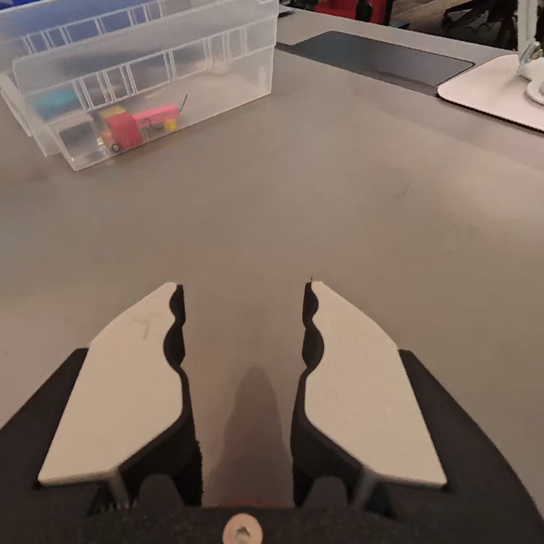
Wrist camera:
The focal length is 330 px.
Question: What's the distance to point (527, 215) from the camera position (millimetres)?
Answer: 277 mm

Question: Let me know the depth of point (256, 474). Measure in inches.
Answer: 5.9 in

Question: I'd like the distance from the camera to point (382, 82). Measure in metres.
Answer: 0.463 m

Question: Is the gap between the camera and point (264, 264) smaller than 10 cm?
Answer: nope

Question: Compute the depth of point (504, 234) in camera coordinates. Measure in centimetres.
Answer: 26.3 cm

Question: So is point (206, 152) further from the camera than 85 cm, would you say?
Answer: nope

